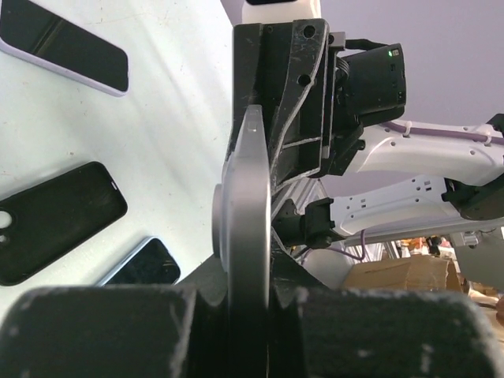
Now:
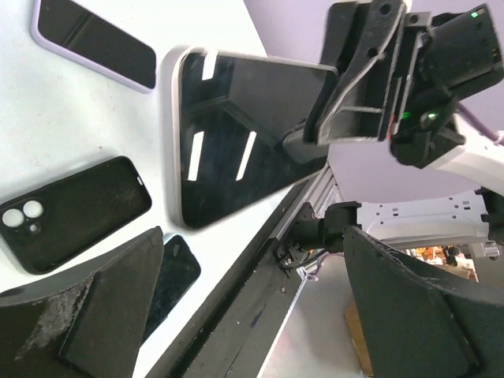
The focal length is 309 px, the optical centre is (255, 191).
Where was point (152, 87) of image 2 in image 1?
[125, 90]
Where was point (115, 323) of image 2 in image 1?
on the gripper
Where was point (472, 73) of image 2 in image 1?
moved
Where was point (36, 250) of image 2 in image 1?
[6, 261]
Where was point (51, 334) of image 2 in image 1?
on the gripper
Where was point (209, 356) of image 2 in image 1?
hidden
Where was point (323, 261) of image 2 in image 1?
[306, 257]
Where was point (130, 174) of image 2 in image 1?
[104, 179]
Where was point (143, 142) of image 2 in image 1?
[117, 146]
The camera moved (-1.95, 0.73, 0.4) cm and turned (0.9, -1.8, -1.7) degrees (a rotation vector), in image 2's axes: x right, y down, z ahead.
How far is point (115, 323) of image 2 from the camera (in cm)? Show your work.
In image 1: it moves with the camera, so can't triangulate
Depth: about 9.8 cm
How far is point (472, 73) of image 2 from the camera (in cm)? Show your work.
In image 1: it moved, so can't triangulate
Depth: about 26.8 cm
